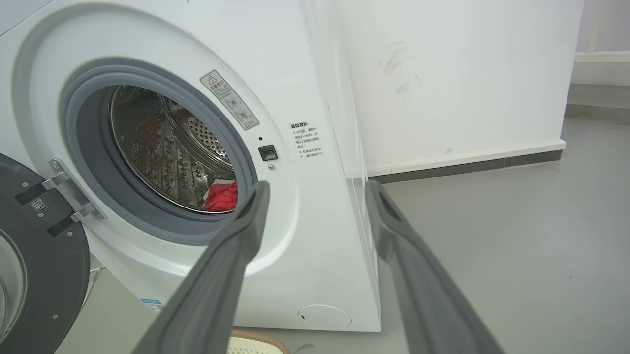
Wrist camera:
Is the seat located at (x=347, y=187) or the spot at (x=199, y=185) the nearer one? Not found.
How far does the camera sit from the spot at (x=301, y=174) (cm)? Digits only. 32.8
